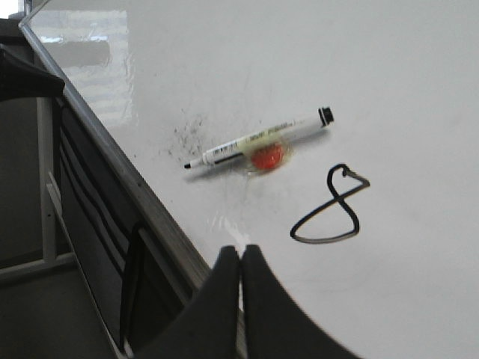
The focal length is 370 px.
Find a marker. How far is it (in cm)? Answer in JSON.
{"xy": [293, 130], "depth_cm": 29.6}
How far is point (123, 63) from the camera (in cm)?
51.4
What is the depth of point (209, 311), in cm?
7.6
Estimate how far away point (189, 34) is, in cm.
46.8
